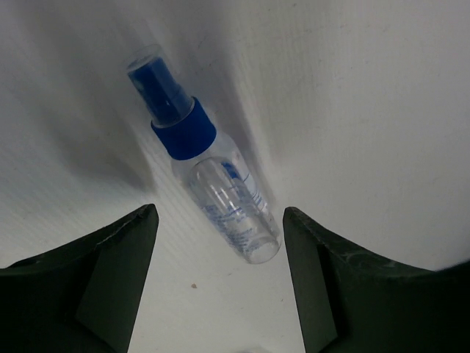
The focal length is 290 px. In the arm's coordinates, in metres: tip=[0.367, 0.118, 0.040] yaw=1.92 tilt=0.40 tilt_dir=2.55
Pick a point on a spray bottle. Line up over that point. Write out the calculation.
Spray bottle: at (220, 195)
Where the gripper would land: (219, 211)
Error right in the picture ≈ -0.001 m
Error up in the picture ≈ 0.016 m
Picture right, in the arm's axes = (cos(yaw), sin(yaw)) = (cos(1.92), sin(1.92)) = (-0.342, 0.940)
Picture up, in the arm's axes = (-sin(yaw), cos(yaw)) = (-0.940, -0.342)
Move = error right * picture right + error up * picture up = -0.001 * (-0.342, 0.940) + 0.016 * (-0.940, -0.342) = (-0.015, -0.006) m
Target = tip + move = (0.367, 0.118) + (-0.015, -0.006) = (0.352, 0.112) m
Length of the move = sqrt((-0.015)^2 + (-0.006)^2) = 0.016 m
Lined up before moving (within 0.02 m)? 0.016 < 0.02, so yes
